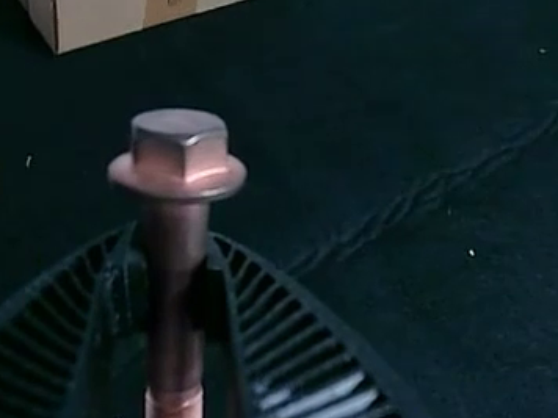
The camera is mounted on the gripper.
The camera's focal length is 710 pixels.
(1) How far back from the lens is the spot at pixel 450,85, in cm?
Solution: about 47.9 centimeters
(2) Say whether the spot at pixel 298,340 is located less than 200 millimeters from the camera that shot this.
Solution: yep
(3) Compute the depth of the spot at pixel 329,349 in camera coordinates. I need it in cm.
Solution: about 9.9 centimeters
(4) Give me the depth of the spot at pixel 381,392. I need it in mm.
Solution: about 92 millimeters
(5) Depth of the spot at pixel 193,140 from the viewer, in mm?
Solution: about 114 millimeters
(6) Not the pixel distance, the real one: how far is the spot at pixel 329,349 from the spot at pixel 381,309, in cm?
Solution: about 27.5 centimeters
